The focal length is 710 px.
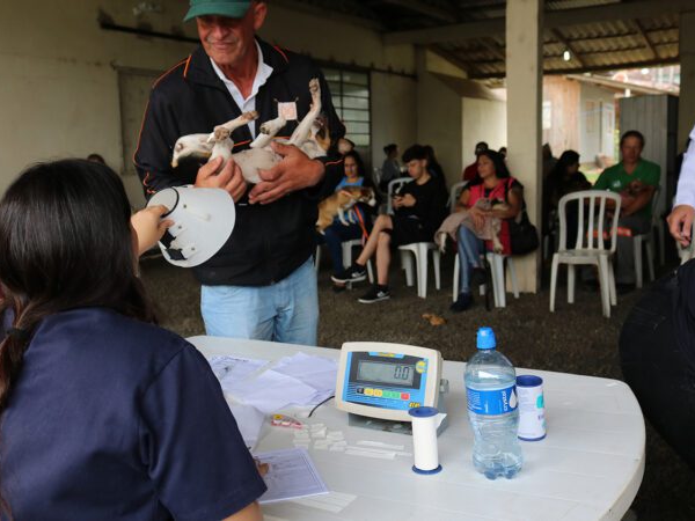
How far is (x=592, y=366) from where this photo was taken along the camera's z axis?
380 cm

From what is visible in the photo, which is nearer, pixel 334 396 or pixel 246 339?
pixel 334 396

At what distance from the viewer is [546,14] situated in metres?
10.4

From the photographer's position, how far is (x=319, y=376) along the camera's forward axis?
1707 millimetres

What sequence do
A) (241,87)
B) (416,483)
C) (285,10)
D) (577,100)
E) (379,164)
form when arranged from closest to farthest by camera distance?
1. (416,483)
2. (241,87)
3. (285,10)
4. (379,164)
5. (577,100)

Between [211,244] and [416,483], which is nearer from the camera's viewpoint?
[416,483]

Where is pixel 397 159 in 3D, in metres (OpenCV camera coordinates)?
(0.82, -1.66, 11.77)

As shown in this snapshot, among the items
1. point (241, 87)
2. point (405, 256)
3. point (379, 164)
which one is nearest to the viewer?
point (241, 87)

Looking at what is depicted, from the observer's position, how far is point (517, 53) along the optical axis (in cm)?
561

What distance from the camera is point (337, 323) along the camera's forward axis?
4957 mm

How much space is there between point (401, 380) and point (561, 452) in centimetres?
32

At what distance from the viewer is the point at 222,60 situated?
1836mm

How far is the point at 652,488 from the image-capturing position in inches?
95.7

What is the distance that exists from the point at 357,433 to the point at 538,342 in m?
3.14

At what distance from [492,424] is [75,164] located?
2.57 feet

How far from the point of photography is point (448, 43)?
1333cm

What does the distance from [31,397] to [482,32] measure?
10830 mm

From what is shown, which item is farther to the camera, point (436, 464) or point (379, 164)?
point (379, 164)

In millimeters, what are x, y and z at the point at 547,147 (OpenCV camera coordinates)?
(2423, -1374, 8843)

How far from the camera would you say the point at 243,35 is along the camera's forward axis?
5.98ft

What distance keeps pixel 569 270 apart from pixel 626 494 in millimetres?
4308

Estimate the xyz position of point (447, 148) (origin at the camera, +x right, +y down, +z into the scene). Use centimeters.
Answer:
(181, -203, 1311)

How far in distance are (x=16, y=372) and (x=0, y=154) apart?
631cm
